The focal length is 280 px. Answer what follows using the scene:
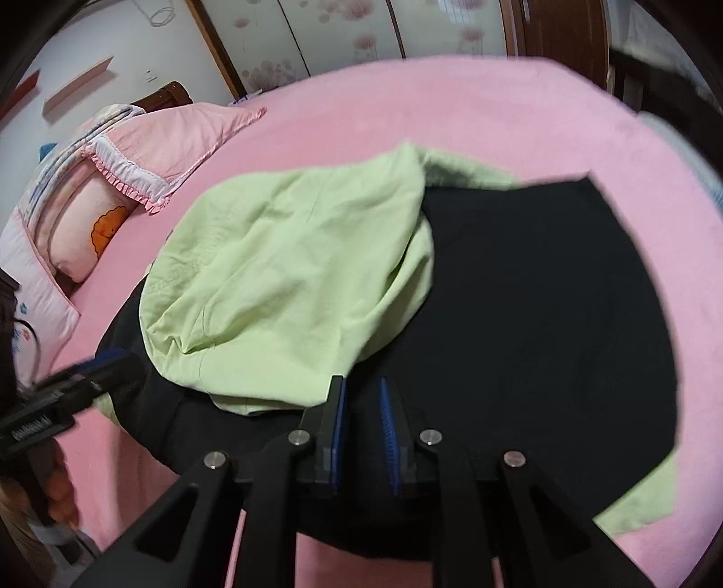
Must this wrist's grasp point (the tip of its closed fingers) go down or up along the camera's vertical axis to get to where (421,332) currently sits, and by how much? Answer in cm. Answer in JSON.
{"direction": "up", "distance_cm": 2.5}

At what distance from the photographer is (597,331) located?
118 mm

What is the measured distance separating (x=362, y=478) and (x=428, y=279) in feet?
0.388

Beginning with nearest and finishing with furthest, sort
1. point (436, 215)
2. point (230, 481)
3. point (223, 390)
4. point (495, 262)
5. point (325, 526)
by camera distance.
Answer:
point (230, 481) → point (325, 526) → point (223, 390) → point (495, 262) → point (436, 215)

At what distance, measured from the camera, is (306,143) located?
43.2 cm

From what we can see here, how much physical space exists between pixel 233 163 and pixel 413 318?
1.863 feet

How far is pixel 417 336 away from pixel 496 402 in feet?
0.185

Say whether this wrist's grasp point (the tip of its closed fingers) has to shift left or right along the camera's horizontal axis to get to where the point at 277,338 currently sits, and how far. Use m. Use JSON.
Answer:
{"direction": "left", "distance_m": 0.051}

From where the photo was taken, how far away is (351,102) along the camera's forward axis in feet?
1.745

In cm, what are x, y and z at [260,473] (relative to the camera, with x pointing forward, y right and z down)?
(6.1, -2.7, 4.3)

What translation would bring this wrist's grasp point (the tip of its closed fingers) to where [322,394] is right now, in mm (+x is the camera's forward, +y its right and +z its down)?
(1, -21, 4)

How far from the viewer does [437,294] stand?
16.2 centimetres

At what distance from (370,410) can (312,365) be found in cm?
3.8

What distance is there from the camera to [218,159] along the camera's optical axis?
570mm

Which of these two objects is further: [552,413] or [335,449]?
[552,413]

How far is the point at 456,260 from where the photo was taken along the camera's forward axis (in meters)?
0.173

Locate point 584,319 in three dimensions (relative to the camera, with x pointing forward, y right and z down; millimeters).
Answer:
(124, 131, 5)

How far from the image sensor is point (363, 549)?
99 mm

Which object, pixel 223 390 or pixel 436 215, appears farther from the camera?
pixel 436 215

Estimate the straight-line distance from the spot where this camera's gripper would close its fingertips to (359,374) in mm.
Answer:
19

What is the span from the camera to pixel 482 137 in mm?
294

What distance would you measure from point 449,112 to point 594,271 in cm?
39.1

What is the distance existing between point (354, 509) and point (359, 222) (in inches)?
6.61

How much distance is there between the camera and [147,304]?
7.18 inches

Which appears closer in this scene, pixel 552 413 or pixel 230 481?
pixel 230 481

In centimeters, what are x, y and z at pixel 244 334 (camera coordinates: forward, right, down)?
(16.4, -7.4, 1.4)

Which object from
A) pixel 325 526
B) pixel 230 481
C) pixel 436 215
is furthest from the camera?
pixel 436 215
